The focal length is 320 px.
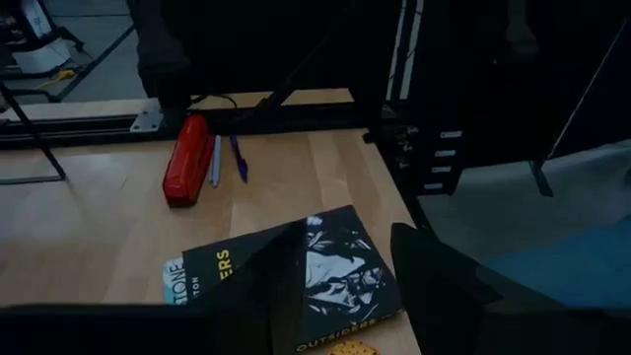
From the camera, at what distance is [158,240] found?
39.9cm

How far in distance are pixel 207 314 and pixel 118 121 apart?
663mm

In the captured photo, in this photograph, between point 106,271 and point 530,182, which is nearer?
point 106,271

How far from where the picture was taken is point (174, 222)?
42.2 centimetres

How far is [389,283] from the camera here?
0.328 meters

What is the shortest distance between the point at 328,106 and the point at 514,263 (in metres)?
0.414

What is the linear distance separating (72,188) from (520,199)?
161.2 centimetres

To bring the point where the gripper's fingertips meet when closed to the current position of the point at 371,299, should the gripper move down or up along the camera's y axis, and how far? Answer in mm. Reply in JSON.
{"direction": "down", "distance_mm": 99}

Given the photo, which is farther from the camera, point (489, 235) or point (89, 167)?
point (489, 235)

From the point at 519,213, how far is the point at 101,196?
4.930 feet

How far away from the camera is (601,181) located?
5.078ft

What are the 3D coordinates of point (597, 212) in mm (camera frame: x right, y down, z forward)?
(1232, 143, 1384)

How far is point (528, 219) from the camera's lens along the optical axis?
4.415 ft

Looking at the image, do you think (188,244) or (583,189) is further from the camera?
(583,189)

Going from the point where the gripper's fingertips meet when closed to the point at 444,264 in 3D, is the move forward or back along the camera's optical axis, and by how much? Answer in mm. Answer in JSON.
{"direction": "back", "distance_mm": 36}

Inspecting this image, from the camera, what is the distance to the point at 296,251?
0.267 feet

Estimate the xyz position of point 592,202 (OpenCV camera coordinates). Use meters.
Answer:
(1.244, 0.103, 1.428)

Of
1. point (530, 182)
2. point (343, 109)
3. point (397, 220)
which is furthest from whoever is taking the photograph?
point (530, 182)

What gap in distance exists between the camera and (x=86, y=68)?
2.547 m

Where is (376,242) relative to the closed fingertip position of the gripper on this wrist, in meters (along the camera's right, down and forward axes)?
(0.063, 0.058, 0.289)

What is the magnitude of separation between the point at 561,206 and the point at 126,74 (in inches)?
116.96

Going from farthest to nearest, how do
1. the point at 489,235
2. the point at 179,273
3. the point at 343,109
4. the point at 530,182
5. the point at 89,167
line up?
the point at 530,182
the point at 489,235
the point at 343,109
the point at 89,167
the point at 179,273

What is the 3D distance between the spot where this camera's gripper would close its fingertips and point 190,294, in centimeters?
27.3

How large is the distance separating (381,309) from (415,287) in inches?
9.65

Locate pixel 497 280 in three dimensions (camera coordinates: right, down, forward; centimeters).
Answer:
(3.8, 2.1, 6.7)

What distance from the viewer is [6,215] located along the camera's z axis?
42.9 cm

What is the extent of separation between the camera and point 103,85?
231.0 cm
